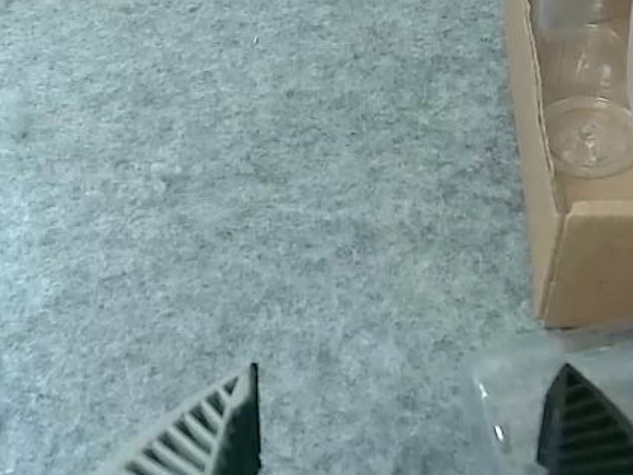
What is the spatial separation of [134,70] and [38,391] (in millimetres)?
141

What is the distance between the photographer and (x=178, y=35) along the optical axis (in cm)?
29.7

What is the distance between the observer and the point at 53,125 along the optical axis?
28.0cm

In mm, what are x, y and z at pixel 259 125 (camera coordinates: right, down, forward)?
(-21, -42, 257)

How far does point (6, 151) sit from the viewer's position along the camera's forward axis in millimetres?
277

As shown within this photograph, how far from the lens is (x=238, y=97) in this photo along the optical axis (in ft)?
0.879

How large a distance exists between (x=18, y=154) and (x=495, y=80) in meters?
0.186

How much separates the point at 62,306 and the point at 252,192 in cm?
7.4

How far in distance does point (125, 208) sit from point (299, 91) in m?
0.079

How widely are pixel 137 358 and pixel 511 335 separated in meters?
0.114

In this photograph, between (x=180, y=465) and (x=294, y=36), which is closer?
(x=180, y=465)

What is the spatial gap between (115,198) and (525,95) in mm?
147

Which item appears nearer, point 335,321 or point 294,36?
point 335,321

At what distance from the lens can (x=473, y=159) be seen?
0.230 m

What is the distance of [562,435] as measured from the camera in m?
0.103

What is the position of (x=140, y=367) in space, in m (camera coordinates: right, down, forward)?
(-0.054, 0.040, 0.210)

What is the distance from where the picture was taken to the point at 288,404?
0.634 ft

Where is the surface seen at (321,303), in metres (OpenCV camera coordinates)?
(0.002, 0.021, 0.210)

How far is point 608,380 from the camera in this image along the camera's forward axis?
0.175 metres

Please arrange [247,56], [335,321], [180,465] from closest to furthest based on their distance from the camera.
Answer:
[180,465], [335,321], [247,56]

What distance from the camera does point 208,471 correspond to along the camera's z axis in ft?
0.313

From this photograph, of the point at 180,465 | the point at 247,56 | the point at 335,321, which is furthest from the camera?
the point at 247,56
